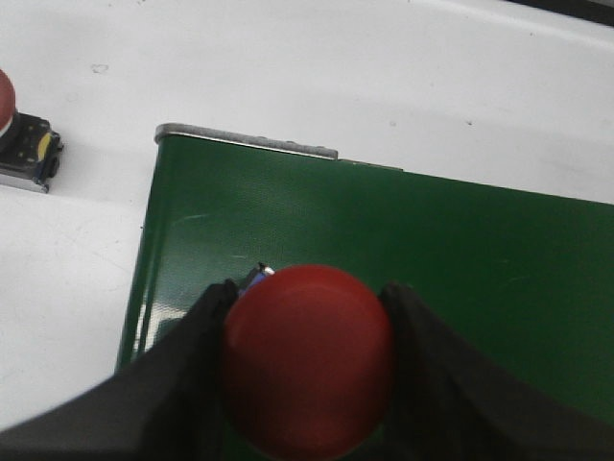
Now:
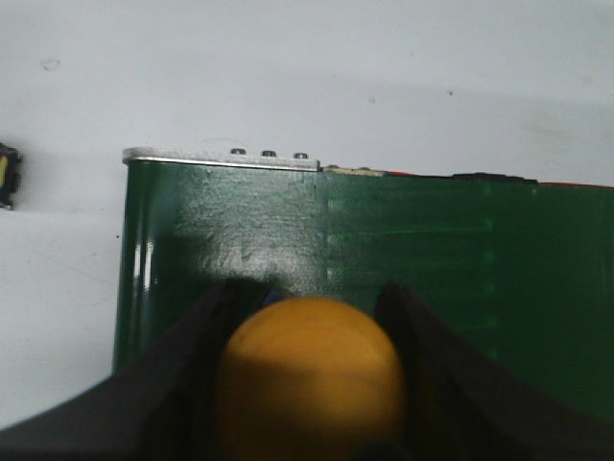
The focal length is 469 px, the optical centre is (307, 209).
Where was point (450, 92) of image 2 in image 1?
[469, 123]
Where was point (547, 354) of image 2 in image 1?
[562, 368]
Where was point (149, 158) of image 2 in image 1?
[179, 133]
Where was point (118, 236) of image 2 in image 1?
[141, 227]
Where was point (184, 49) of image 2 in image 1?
[221, 66]
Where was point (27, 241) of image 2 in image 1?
[56, 223]
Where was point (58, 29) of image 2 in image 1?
[111, 40]
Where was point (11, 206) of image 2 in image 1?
[47, 190]
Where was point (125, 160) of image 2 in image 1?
[157, 137]
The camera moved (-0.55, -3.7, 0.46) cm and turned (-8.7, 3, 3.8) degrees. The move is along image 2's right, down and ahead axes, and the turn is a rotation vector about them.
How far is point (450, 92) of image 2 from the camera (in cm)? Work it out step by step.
Match in image 1: (469, 123)
Lens distortion: small
With the camera's turn undone = (469, 123) rotated by (8.7, -3, -3.8) degrees = (440, 39)
Parallax in y = 39 − 92 = -53 px
Pixels from centre = 39 − 209 = -170 px
Depth = (focal length × move down − pixels from centre × move ahead) ÷ parallax = (469 × (-3.7) − (-170) × 0.46) ÷ (-53) = (-1735.3 − (-78.2)) ÷ (-53) = -1657.1 ÷ (-53) = 31.3 cm
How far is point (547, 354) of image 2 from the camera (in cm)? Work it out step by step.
Match in image 1: (562, 368)
Lens distortion: small
With the camera's turn undone = (562, 368) rotated by (8.7, -3, -3.8) degrees = (530, 274)
Parallax in y = 274 − 354 = -80 px
Pixels from centre = 274 − 209 = 65 px
Depth = (focal length × move down − pixels from centre × move ahead) ÷ parallax = (469 × (-3.7) − 65 × 0.46) ÷ (-80) = (-1735.3 − 29.9) ÷ (-80) = -1765.2 ÷ (-80) = 22.1 cm
